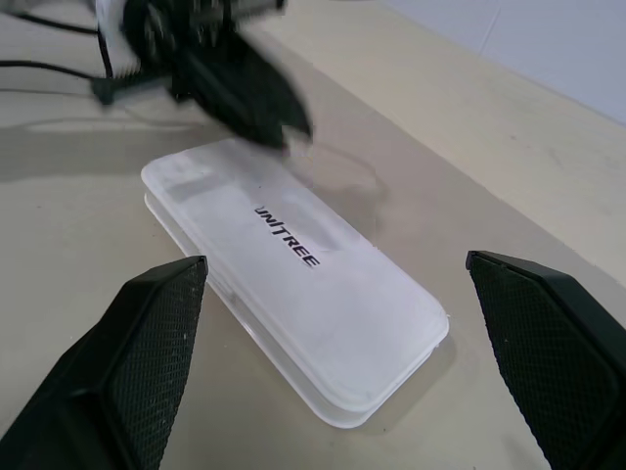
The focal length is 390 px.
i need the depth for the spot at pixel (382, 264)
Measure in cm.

around 19.6 cm

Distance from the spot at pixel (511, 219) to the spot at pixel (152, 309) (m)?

around 0.283 m

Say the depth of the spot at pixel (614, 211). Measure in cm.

around 32.2 cm

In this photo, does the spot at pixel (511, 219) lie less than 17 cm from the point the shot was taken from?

no

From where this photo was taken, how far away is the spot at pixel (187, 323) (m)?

around 0.089 m

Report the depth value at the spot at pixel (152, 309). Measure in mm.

around 70 mm

